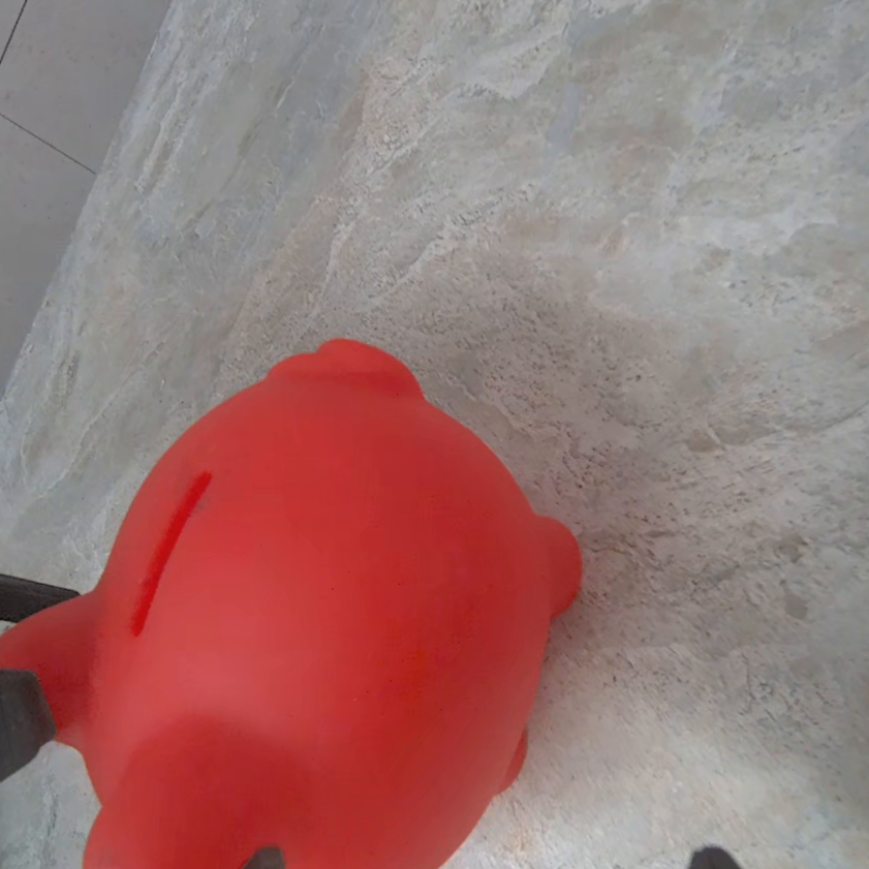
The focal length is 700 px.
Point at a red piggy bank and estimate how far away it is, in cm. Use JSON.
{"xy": [292, 665], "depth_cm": 12.0}
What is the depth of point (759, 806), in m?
0.163
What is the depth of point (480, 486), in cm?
14.5
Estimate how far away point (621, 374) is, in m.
0.209
